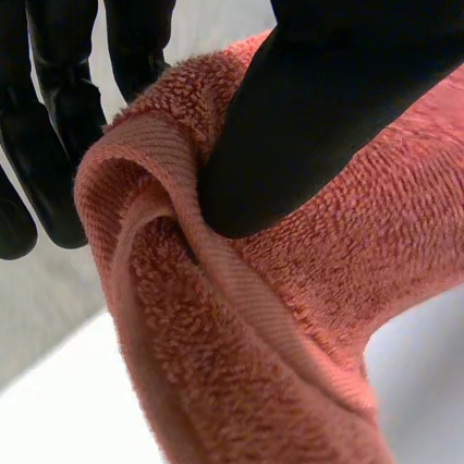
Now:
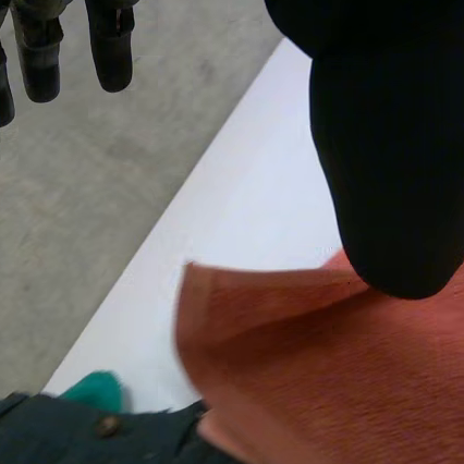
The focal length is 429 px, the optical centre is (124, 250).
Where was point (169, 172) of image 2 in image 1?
[93, 299]
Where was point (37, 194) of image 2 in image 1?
out of view
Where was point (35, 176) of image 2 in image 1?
out of view
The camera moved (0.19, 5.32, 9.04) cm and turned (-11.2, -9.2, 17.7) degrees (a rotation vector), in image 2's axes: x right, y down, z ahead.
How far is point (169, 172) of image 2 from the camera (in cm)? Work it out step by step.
Same point in image 1: (93, 299)
Lens distortion: small
Corrected for the turn = (93, 299) rotated by (11.2, 9.2, -17.7) degrees = (165, 212)
Disparity in y = 212 − 172 = 40 px
Pixels from centre = 212 − 250 = -38 px
Depth = (focal length × move down − pixels from centre × move ahead) / disparity = (429 × 5.32 − (-38) × 9.04) / 40 = (2282.28 − (-343.52)) / 40 = 2625.8 / 40 = 65.6 cm
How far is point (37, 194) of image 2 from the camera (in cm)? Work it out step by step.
Same point in image 1: out of view, so can't triangulate
Depth ≈ 58.6 cm
